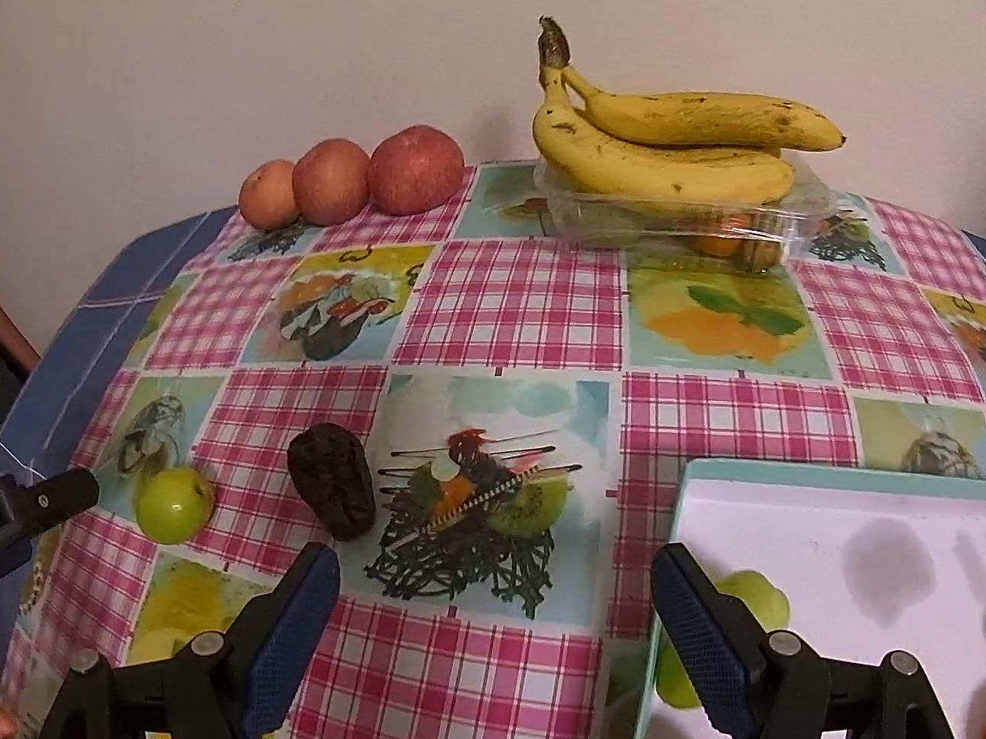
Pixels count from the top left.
Which side of the image centre has room free of the green apple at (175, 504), right or left?
(A) right
(B) left

A

A gripper sweeps horizontally across the image from the right edge to the left edge. Which does it pass first, the dark brown fruit at (331, 477) or the green apple?
(A) the dark brown fruit
(B) the green apple

A

